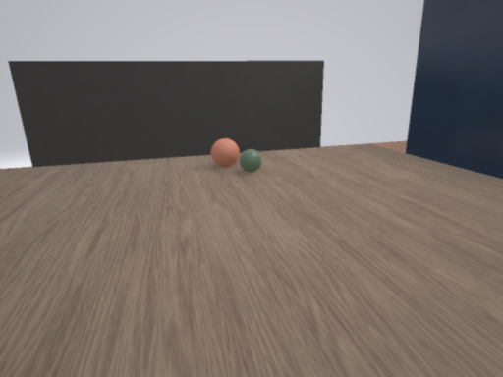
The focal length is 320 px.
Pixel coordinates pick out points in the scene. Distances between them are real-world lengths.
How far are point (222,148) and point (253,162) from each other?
75 mm
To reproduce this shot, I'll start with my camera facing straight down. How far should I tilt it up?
73 degrees
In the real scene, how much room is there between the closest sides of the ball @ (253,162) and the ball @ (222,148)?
19 mm
